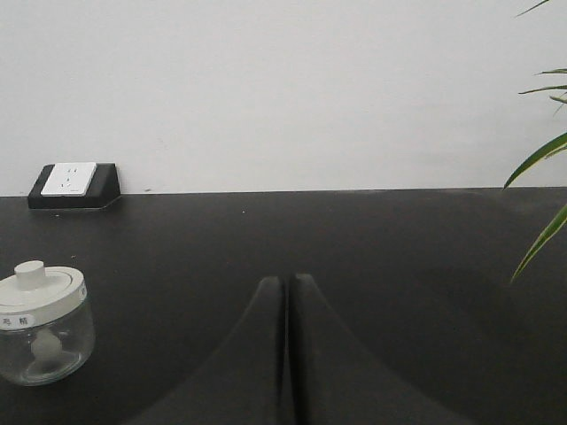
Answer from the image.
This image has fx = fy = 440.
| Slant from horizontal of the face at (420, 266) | 0 deg |
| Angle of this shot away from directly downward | 70 deg |
